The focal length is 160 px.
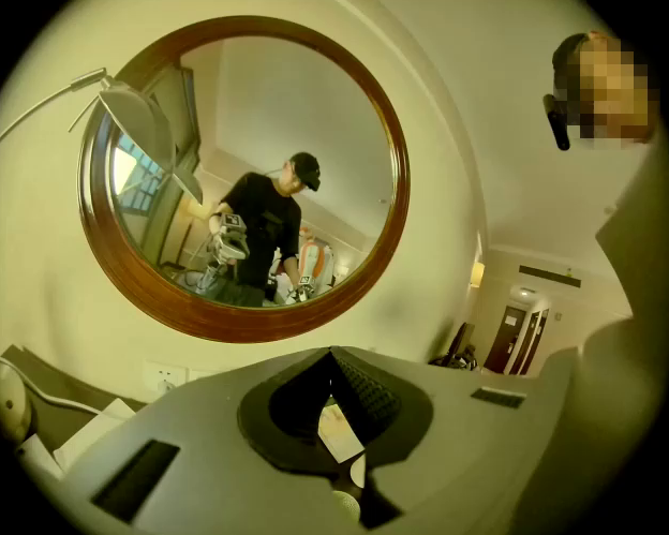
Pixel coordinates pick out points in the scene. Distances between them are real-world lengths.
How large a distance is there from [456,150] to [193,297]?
1.50 metres

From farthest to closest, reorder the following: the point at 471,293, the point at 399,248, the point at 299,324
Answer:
the point at 471,293 → the point at 399,248 → the point at 299,324

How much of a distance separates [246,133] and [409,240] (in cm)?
59.6

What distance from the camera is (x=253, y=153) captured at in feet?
0.80

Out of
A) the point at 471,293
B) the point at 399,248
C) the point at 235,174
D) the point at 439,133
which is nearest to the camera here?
the point at 235,174

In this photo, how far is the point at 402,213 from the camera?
0.49 metres

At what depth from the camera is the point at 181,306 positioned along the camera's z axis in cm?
20.4

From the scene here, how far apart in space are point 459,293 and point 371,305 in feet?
4.79

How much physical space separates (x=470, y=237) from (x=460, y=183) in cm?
64.6

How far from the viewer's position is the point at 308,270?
352 millimetres

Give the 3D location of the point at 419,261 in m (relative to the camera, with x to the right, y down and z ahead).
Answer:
(0.379, -0.028, 0.677)

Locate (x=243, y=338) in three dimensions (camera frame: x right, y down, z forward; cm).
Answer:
(-17.6, 14.0, 27.8)

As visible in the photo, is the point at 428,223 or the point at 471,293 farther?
the point at 471,293

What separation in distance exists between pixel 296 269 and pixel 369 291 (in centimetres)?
26.5

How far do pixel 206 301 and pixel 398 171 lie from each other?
0.60 m

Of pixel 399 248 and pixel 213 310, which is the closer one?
pixel 213 310

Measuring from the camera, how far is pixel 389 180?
1.492ft

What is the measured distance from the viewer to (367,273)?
0.45 m

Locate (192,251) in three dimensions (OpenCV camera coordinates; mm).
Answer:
(-242, -27, 222)

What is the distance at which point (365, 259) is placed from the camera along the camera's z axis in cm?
45.3

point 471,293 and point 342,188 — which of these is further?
point 471,293

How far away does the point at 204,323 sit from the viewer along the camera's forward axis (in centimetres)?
22.9

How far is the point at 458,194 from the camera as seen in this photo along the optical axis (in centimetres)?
90.7
